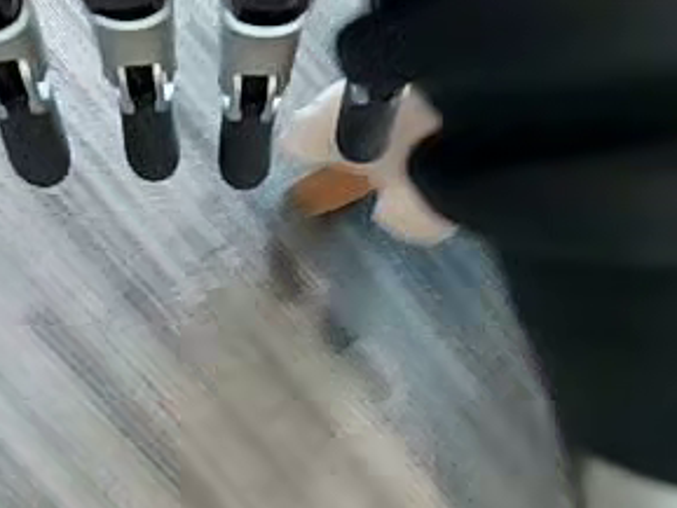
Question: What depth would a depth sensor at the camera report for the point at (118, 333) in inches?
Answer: The point at (118, 333) has a depth from the camera of 22.4 inches.

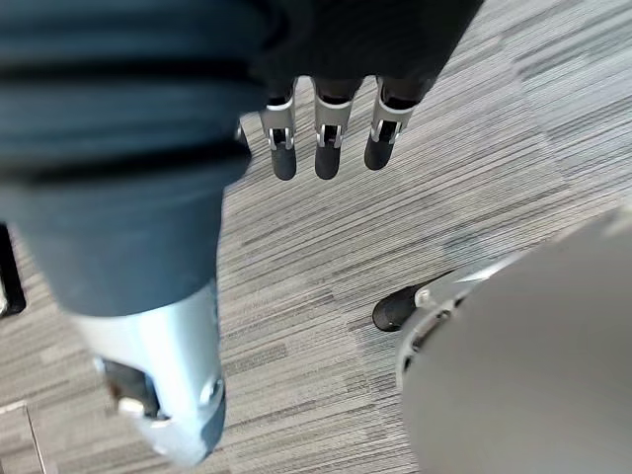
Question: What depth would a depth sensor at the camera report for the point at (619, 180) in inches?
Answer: The point at (619, 180) has a depth from the camera of 18.0 inches.

